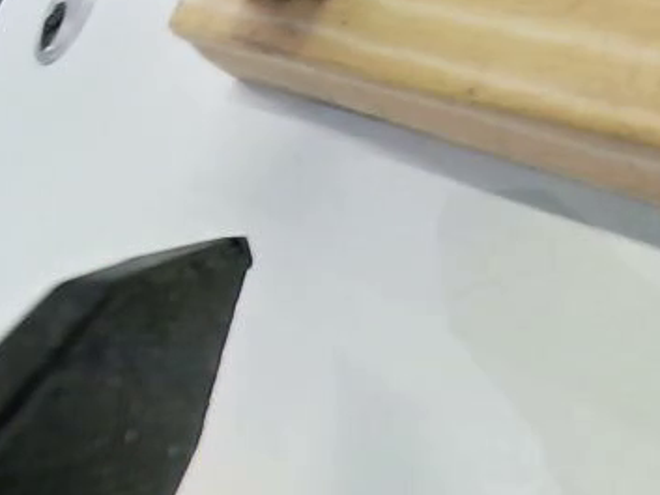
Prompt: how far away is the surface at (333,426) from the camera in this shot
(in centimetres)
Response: Roughly 13.4 centimetres

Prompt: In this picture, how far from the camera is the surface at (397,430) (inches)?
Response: Roughly 4.8 inches

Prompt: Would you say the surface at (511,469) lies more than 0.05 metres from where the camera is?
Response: Yes

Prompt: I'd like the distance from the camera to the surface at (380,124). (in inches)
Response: Roughly 5.8 inches

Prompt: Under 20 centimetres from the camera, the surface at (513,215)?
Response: Yes

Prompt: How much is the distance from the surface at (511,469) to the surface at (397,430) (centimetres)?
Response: Roughly 2.7 centimetres

